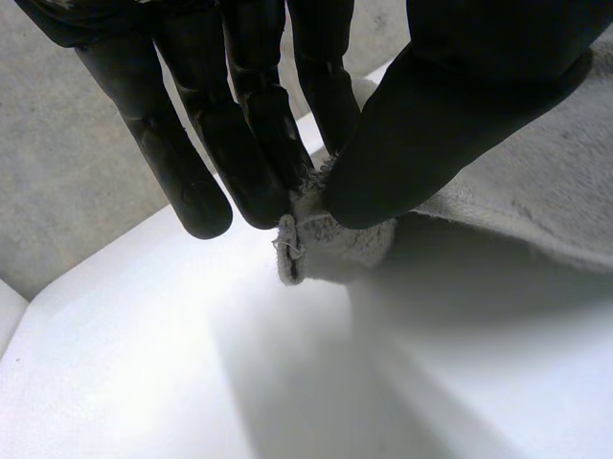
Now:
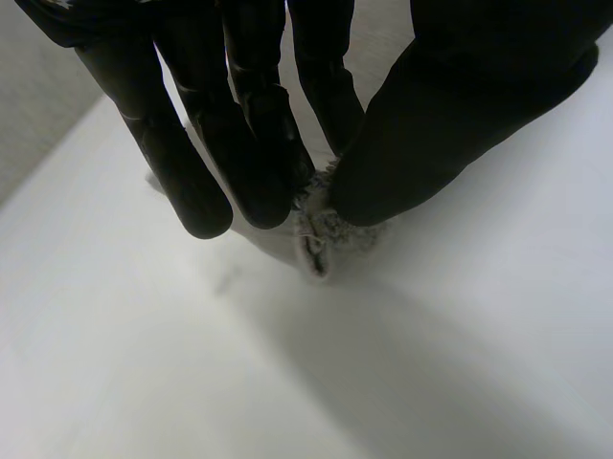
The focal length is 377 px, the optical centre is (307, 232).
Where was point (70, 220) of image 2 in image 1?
[135, 295]
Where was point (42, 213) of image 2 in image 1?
[115, 277]
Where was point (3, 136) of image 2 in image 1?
[115, 190]
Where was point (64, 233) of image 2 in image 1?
[122, 310]
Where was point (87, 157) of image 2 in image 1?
[180, 228]
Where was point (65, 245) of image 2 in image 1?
[117, 325]
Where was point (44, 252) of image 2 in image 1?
[94, 326]
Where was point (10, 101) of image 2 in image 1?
[133, 160]
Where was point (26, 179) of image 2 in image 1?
[119, 235]
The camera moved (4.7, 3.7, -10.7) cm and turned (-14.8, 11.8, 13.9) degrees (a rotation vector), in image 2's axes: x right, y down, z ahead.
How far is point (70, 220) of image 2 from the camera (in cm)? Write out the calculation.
Match in image 1: (135, 295)
Lens distortion: small
With the camera's turn undone = (135, 295) rotated by (14.8, -11.8, -13.9) degrees = (48, 253)
Shift in y = 253 - 220 = 33 px
Pixels from centre = 253 - 232 = 21 px
Depth = (focal length · move down - pixels from centre · move ahead) / shift = (377 · 3.7 - 21 · (-10.7)) / 33 = (1394.9 - (-224.7)) / 33 = 1619.6 / 33 = 49.1 cm
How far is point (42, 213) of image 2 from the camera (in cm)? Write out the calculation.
Match in image 1: (115, 277)
Lens distortion: small
With the camera's turn undone = (115, 277) rotated by (14.8, -11.8, -13.9) degrees = (16, 240)
Shift in y = 240 - 213 = 27 px
Pixels from centre = 240 - 232 = 8 px
Depth = (focal length · move down - pixels from centre · move ahead) / shift = (377 · 3.7 - 8 · (-10.7)) / 27 = (1394.9 - (-85.6)) / 27 = 1480.5 / 27 = 54.8 cm
